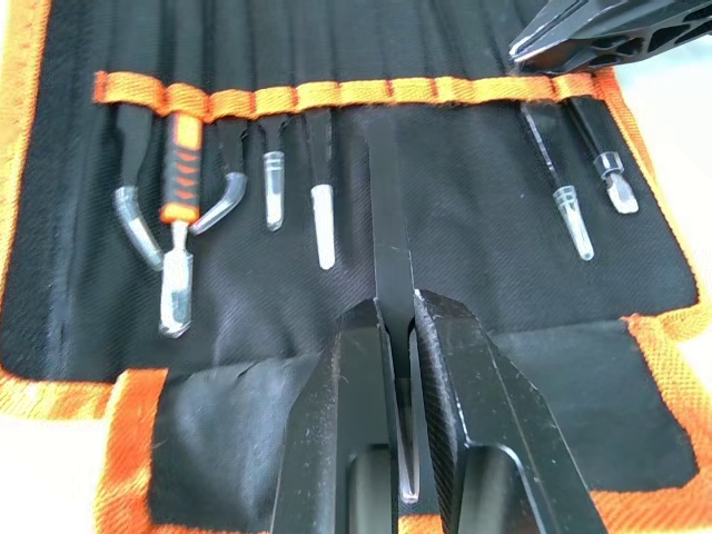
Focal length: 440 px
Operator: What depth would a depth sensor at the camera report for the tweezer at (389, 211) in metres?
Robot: It's about 0.106 m away.
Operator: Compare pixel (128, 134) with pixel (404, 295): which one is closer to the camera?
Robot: The nearer one is pixel (404, 295).
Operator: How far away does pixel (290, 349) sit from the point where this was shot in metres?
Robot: Estimated at 0.119 m.
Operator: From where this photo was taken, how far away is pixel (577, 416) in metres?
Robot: 0.114 m or so.
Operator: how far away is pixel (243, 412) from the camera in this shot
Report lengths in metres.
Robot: Around 0.108 m.
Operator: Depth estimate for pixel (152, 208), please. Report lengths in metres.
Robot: Pixel (152, 208) sits about 0.130 m away.
